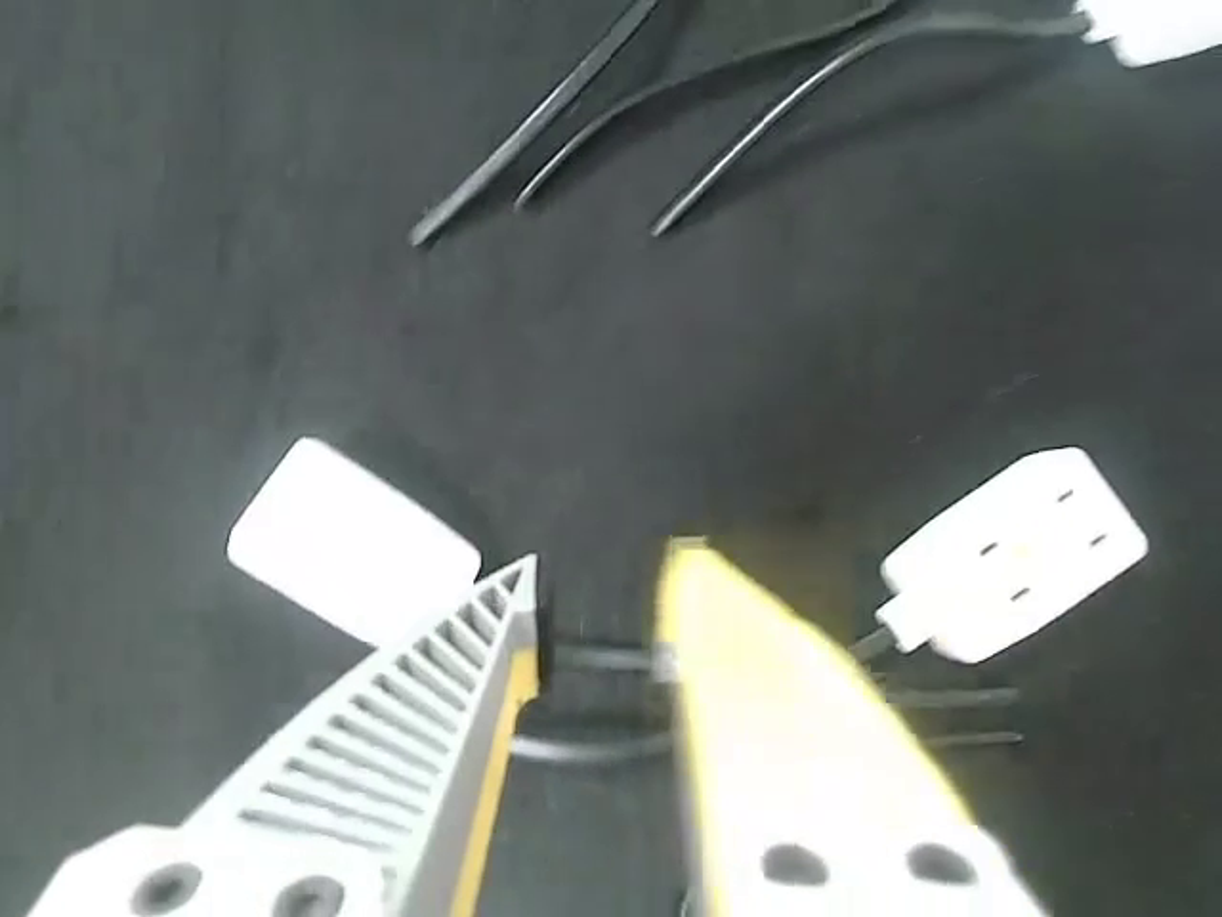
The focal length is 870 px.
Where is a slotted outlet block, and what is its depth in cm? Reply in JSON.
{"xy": [1016, 554], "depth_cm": 18.8}
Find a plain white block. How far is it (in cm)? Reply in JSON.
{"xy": [354, 541], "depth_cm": 19.8}
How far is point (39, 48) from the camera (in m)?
0.217
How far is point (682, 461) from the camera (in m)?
0.209
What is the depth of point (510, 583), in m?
0.123
